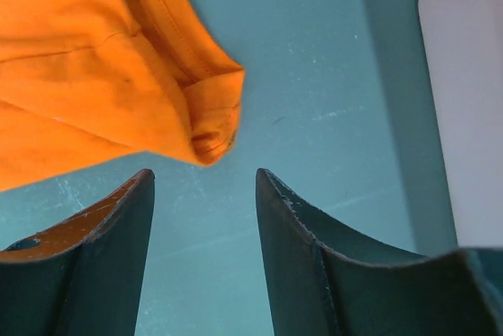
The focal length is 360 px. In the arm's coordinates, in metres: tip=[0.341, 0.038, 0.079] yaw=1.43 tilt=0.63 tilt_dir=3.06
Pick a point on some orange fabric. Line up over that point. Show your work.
Orange fabric: at (62, 68)
Spot straight below the gripper: (208, 147)
Offset right in the image: about -0.073 m
Offset up in the image: about 0.041 m
Image right, in the arm's axes = (cos(yaw), sin(yaw)) = (cos(1.43), sin(1.43)) = (0.140, 0.990)
Image up, in the arm's axes = (-sin(yaw), cos(yaw)) = (-0.990, 0.140)
Move = offset right * image right + offset up * image up = -0.073 * (0.140, 0.990) + 0.041 * (-0.990, 0.140) = (-0.051, -0.067) m
New position = tip + move = (0.341, 0.038) + (-0.051, -0.067) = (0.290, -0.029) m
Length of the move = sqrt((-0.051)^2 + (-0.067)^2) = 0.084 m
Lined up before the move (within 0.02 m)? 0.084 >= 0.02, so no
